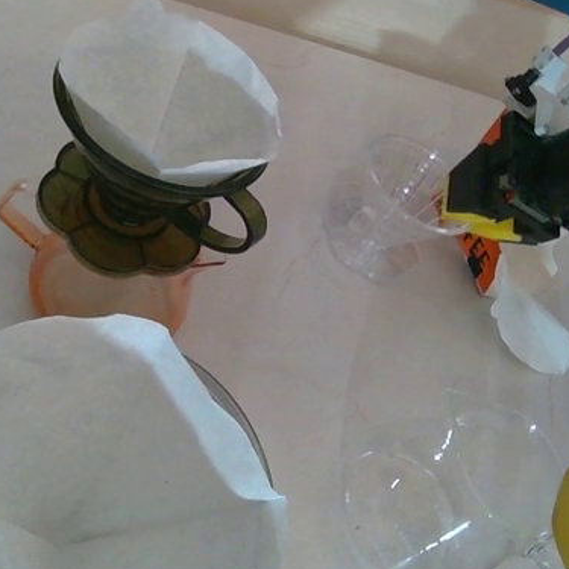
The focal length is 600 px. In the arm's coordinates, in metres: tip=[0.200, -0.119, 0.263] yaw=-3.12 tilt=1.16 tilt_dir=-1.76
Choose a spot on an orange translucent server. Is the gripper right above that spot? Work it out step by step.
Orange translucent server: at (66, 275)
Going straight down, the gripper lands: below the image
Gap right in the image ≈ -0.024 m
Gap up in the image ≈ 0.201 m
Image right, in the arm's axes = (cos(yaw), sin(yaw)) = (cos(-3.12), sin(-3.12)) = (-1.000, -0.022)
Image up, in the arm's axes = (-sin(yaw), cos(yaw)) = (0.022, -1.000)
Move = gap right × image right + gap up × image up = -0.024 × (-1.000, -0.022) + 0.201 × (0.022, -1.000) = (0.028, -0.200) m
New position = tip + move = (0.200, -0.119) + (0.028, -0.200) = (0.228, -0.319) m
Length of the move = √(0.028² + (-0.200)²) = 0.202 m
Lined up (within 0.02 m)? 0.202 ≥ 0.02, so no
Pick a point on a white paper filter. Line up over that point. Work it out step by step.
White paper filter: at (96, 425)
Going straight down, the gripper lands: below the image
Gap right in the image ≈ -0.011 m
Gap up in the image ≈ 0.049 m
Image right, in the arm's axes = (cos(yaw), sin(yaw)) = (cos(-3.12), sin(-3.12)) = (-1.000, -0.022)
Image up, in the arm's axes = (-sin(yaw), cos(yaw)) = (0.022, -1.000)
Move = gap right × image right + gap up × image up = -0.011 × (-1.000, -0.022) + 0.049 × (0.022, -1.000) = (0.012, -0.049) m
New position = tip + move = (0.200, -0.119) + (0.012, -0.049) = (0.212, -0.168) m
Length of the move = √(0.012² + (-0.049)²) = 0.050 m
Already lined up (within 0.02 m)? 0.050 ≥ 0.02, so no
